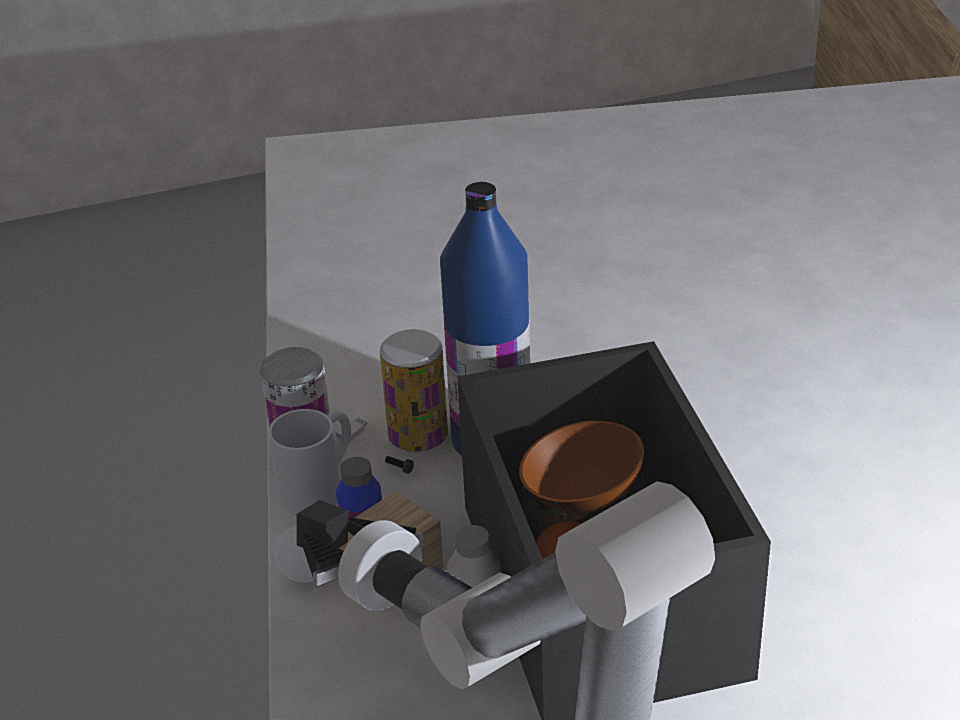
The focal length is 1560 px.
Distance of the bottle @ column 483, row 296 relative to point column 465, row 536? 0.26 m
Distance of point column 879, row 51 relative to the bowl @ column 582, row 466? 2.46 m
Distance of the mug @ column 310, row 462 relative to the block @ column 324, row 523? 0.18 m
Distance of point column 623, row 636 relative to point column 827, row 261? 1.06 m
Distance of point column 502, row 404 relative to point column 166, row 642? 1.32 m
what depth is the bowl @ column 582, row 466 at 1.51 m
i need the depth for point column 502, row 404 1.53 m
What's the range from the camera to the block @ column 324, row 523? 1.39 m
